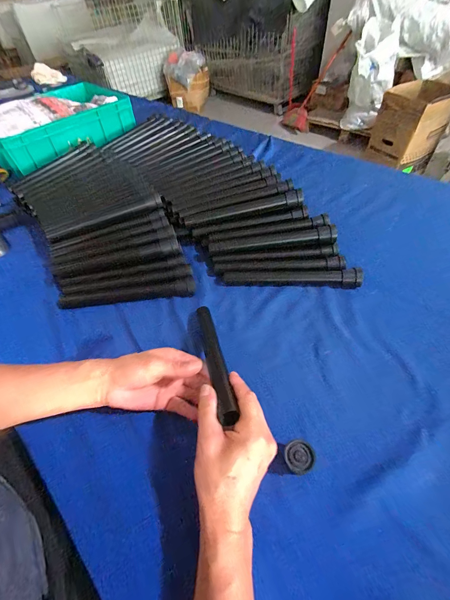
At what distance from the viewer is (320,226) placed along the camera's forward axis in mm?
532

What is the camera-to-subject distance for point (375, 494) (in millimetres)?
308

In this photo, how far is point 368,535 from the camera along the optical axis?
0.289m

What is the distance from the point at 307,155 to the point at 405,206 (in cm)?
34.0

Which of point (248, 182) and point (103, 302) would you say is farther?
point (248, 182)

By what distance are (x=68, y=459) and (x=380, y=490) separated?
0.397 metres

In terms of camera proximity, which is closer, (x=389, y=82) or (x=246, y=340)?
(x=246, y=340)

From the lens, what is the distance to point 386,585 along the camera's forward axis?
0.860ft

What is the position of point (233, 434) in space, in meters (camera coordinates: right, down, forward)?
(0.009, 0.134, 0.274)

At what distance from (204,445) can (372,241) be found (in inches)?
19.91

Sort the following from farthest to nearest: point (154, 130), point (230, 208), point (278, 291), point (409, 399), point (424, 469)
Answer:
point (154, 130), point (230, 208), point (278, 291), point (409, 399), point (424, 469)

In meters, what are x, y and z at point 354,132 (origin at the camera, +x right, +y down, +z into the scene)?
(0.998, -1.289, 2.114)

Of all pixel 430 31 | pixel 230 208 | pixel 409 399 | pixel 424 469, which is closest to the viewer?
pixel 424 469

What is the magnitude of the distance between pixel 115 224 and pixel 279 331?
1.324 feet

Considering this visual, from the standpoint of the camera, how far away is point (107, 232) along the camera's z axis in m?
0.573

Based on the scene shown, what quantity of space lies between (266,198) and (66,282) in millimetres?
430

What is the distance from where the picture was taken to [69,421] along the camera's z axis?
38.9cm

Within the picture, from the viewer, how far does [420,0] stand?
1.734m

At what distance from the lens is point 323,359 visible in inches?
16.26

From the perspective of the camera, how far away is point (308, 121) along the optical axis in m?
2.256

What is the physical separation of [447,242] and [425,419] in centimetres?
36.8

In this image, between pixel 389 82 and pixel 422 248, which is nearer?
pixel 422 248

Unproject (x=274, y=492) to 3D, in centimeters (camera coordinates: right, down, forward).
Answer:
(5.9, 22.8, 32.4)
